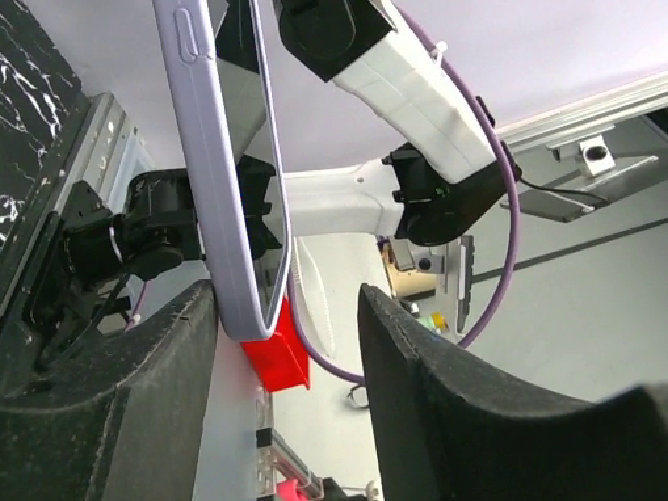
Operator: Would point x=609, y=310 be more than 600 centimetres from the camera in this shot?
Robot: no
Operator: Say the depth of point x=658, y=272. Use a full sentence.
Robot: The camera is separated from point x=658, y=272 by 287.9 centimetres.
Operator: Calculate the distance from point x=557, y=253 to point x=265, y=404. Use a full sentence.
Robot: A straight line from point x=557, y=253 to point x=265, y=404 would be 257.1 centimetres long.
